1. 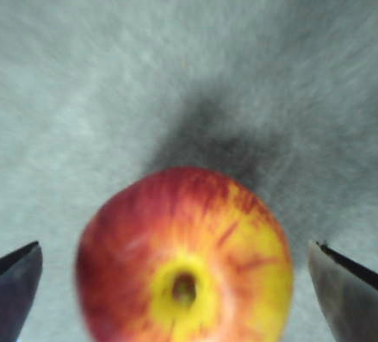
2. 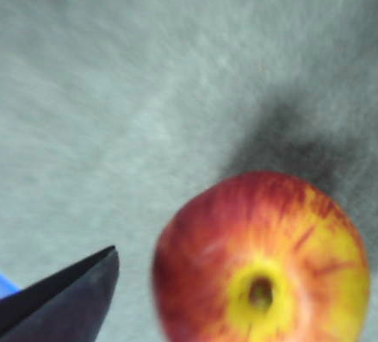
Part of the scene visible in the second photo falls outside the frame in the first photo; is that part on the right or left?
left
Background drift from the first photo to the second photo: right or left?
right
